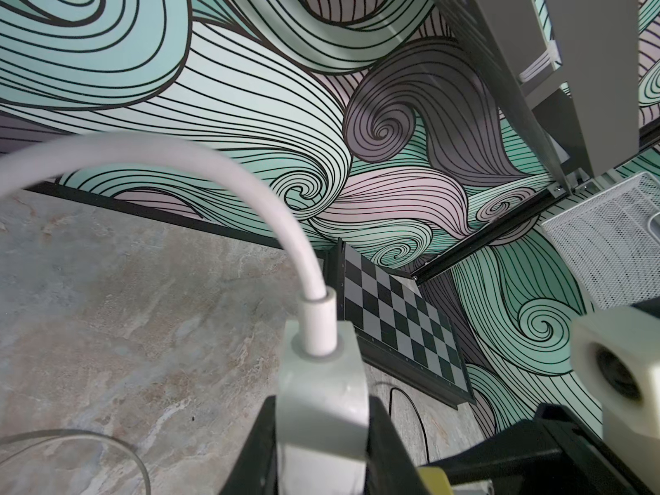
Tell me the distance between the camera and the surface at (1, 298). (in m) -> About 0.211 meters.
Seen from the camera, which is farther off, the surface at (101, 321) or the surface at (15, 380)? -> I think the surface at (101, 321).
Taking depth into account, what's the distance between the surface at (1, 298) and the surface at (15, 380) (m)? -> Somewhere around 0.064 meters.
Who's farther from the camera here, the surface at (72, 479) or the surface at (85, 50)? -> The surface at (85, 50) sits farther back.
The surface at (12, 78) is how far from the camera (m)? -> The camera is 0.233 meters from the surface at (12, 78).
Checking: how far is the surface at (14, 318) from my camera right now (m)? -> Maybe 0.210 meters.
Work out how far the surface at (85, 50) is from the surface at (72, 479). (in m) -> 0.320 meters
